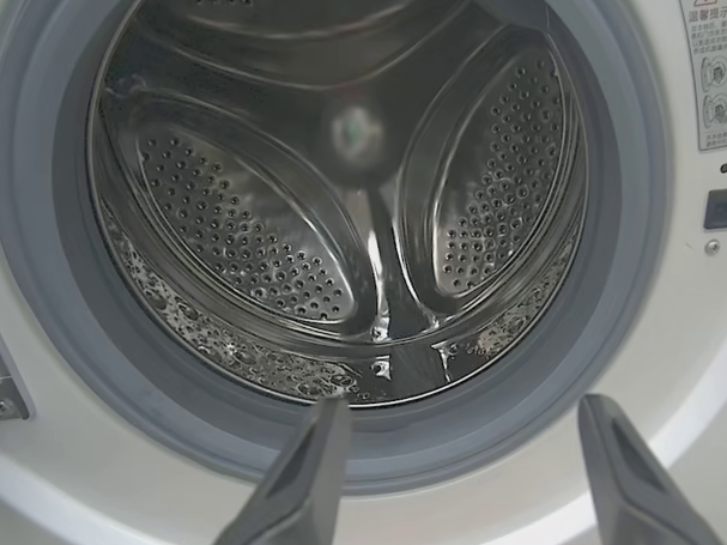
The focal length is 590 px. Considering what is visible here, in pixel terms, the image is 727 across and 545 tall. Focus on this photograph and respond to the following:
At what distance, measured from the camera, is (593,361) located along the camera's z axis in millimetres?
276

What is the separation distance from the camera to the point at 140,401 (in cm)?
32.1

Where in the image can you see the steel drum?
[356, 203]

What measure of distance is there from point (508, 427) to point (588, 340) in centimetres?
6.2

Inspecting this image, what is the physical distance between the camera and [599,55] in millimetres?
214

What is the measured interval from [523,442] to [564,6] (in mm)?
204

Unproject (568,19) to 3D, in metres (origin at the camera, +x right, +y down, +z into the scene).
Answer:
(0.074, -0.092, 0.209)

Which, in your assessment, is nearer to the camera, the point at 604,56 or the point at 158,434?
the point at 604,56

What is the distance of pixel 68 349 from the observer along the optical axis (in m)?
0.31

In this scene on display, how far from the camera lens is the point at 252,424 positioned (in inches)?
13.39

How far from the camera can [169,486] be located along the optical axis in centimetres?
33.4

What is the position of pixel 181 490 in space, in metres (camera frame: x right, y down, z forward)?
(-0.099, 0.121, 0.335)

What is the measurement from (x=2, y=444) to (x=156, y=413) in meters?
0.08

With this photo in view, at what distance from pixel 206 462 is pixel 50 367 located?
0.09m

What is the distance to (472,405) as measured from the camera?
31.8 cm

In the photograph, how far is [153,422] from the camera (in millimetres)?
323
